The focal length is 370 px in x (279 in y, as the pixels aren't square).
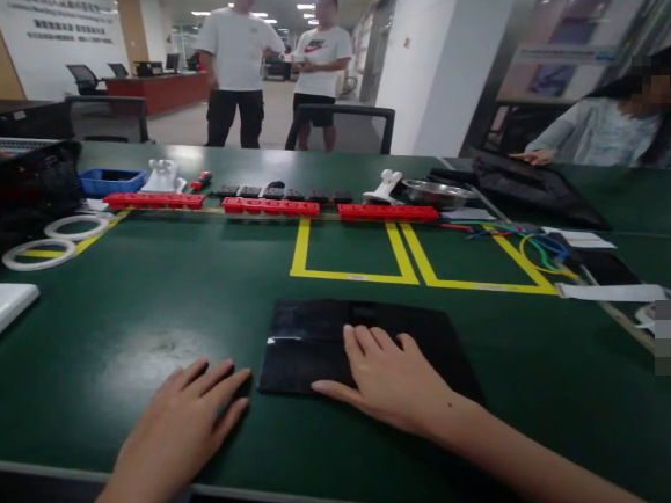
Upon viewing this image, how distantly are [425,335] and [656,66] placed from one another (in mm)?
1249

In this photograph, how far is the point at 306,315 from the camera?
47.1 cm

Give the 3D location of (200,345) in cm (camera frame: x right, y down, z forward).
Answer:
(-15.5, 14.3, 42.4)

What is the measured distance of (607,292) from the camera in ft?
1.967

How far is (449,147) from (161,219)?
8.511ft

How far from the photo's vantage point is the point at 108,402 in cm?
34.7

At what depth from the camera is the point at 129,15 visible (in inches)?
249.91

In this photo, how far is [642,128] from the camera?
1.435m

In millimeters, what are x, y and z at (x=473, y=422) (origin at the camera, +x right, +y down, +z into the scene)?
(105, 175, 326)

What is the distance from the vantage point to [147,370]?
381 mm

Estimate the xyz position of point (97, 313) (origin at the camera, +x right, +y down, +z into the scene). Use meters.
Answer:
(-0.304, 0.107, 0.449)

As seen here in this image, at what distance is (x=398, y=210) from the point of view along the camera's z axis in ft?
2.504

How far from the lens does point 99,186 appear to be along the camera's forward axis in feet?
2.512

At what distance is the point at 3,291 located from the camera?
0.429 meters

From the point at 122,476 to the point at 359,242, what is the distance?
0.522 meters

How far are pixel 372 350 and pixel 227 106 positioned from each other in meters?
3.105
